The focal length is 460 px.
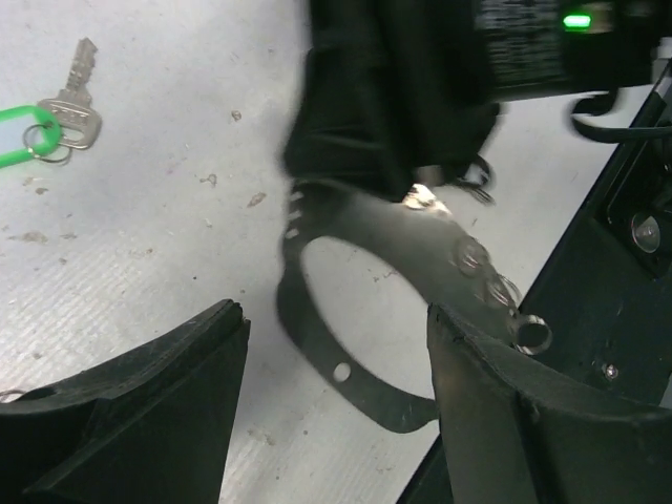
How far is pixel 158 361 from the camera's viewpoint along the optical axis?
9.2 cm

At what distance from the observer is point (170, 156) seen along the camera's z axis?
0.219 m

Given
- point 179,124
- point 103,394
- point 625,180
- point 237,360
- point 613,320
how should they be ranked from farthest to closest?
point 625,180 → point 613,320 → point 179,124 → point 237,360 → point 103,394

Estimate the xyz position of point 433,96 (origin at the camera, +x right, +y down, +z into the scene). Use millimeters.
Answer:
(31, -49, 142)

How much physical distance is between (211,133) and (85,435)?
7.39 inches

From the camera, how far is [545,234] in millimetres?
294

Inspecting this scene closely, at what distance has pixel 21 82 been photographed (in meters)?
0.202

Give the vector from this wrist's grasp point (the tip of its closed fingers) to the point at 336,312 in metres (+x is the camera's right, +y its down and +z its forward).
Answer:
(0.001, 0.012, 0.085)

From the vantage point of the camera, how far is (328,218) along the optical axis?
24.1 centimetres

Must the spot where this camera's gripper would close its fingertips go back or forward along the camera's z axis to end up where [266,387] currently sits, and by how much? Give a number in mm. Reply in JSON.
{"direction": "forward", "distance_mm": 66}

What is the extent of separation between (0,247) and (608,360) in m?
0.343

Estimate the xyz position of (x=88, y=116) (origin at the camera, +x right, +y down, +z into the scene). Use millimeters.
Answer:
(-111, -61, 208)

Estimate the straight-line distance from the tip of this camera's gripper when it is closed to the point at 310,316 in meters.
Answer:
0.082

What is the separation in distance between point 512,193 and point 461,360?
21.8cm

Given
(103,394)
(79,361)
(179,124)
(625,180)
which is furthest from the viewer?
(625,180)

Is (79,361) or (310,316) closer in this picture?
(79,361)

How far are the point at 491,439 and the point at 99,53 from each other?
9.13 inches

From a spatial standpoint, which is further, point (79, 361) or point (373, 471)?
point (373, 471)

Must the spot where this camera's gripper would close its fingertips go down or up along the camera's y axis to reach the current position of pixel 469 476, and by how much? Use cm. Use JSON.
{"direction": "down", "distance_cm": 2.7}

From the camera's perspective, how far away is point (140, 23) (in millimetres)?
225

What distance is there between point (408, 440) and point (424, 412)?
0.67 inches

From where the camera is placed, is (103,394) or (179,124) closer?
(103,394)

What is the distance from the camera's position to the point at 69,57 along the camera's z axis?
211 mm

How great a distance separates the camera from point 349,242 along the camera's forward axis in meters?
0.243

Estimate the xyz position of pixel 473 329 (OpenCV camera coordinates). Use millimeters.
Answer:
(35, 19, 113)

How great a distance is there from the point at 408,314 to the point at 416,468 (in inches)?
3.18

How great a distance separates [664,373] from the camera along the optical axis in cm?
31.1
